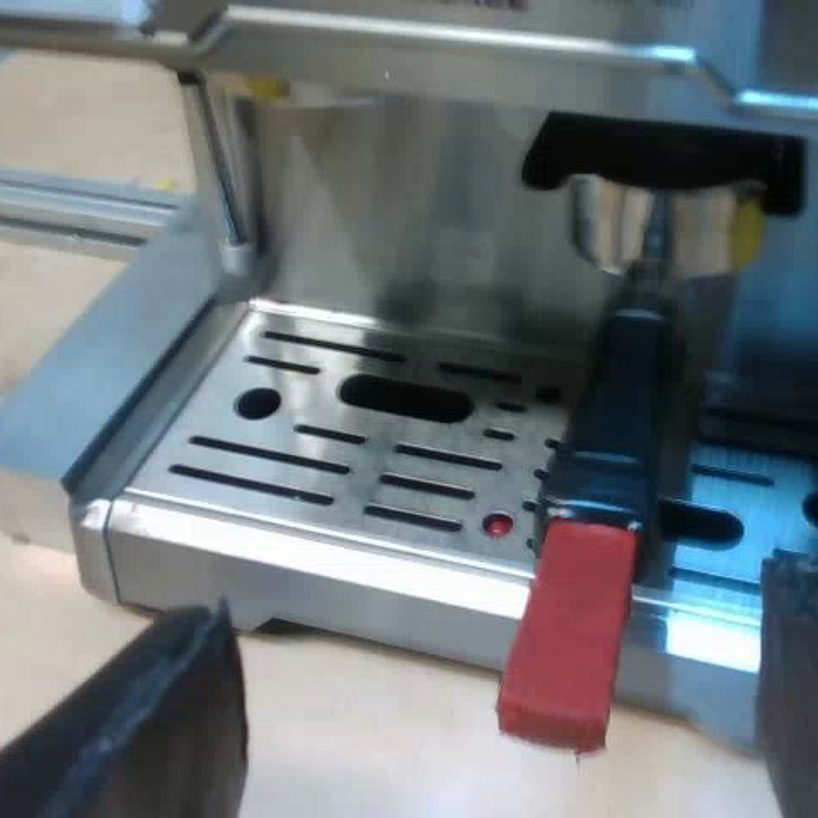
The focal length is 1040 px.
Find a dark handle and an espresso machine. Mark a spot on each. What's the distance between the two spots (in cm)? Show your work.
Dark handle: pixel (627, 152), depth ≈ 27.3 cm
Espresso machine: pixel (302, 421), depth ≈ 40.5 cm
Gap across the image ≈ 12.9 cm
Depth gap = 40.5 − 27.3 = 13.2 cm
Straight-line distance = √(gap across the image² + depth gap²) = √(12.9² + 13.2²) = 18.5 cm
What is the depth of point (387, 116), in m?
0.367
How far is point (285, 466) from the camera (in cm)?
38.8
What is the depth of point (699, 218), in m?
0.283
